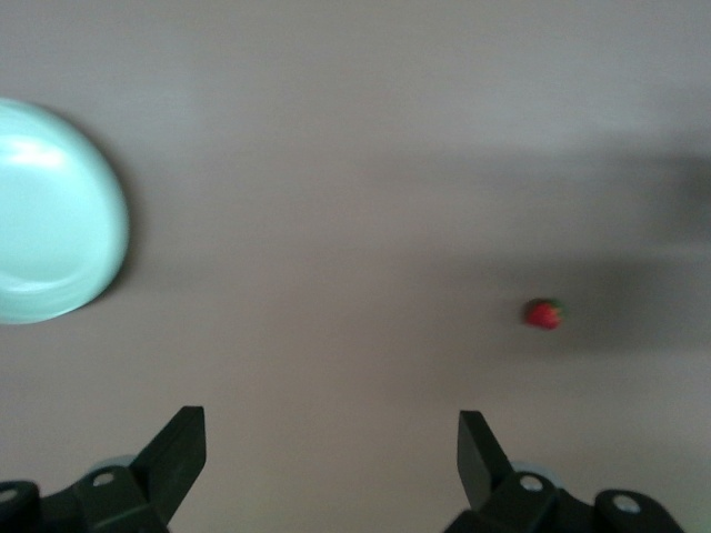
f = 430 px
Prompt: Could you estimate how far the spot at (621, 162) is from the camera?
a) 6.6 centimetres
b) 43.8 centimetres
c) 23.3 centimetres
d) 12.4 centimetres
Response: b

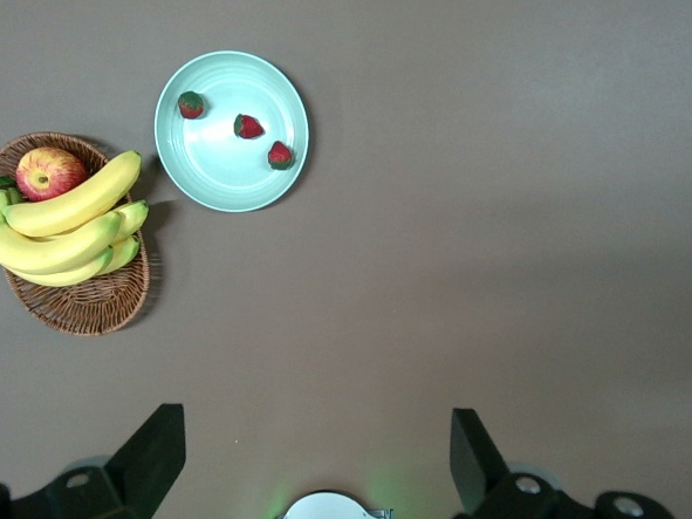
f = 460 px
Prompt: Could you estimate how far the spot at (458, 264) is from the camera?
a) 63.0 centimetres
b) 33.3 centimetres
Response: a

